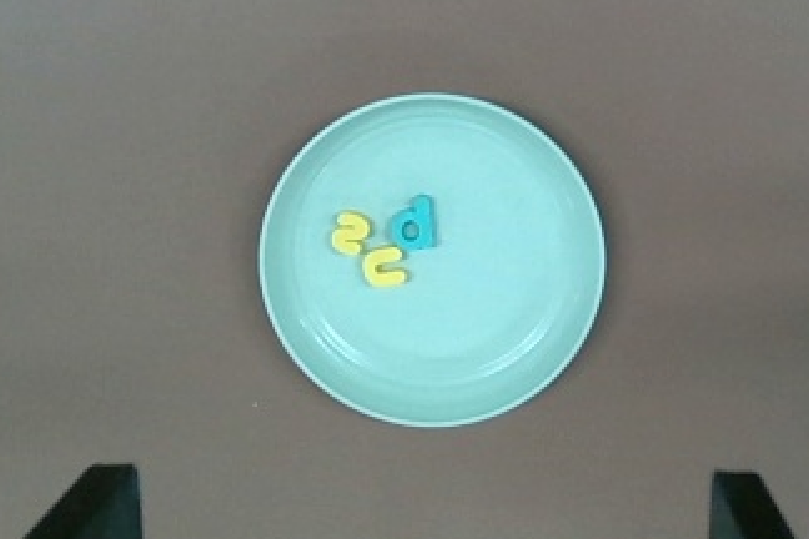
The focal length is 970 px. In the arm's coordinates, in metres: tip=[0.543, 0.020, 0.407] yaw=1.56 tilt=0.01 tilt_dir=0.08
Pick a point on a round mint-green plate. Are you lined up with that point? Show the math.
Round mint-green plate: at (495, 310)
Going straight down, the gripper lands at: (472, 154)
Error right in the picture ≈ 0.012 m
Error up in the picture ≈ -0.096 m
Picture right, in the arm's axes = (cos(yaw), sin(yaw)) = (cos(1.56), sin(1.56)) = (0.011, 1.000)
Picture up, in the arm's axes = (-sin(yaw), cos(yaw)) = (-1.000, 0.011)
Move = error right × picture right + error up × picture up = 0.012 × (0.011, 1.000) + (-0.096) × (-1.000, 0.011) = (0.096, 0.011) m
Goal = tip + move = (0.543, 0.020) + (0.096, 0.011) = (0.639, 0.031) m
Distance to move = √(0.096² + 0.011²) = 0.097 m
Lined up (within 0.02 m)? 0.097 ≥ 0.02, so no
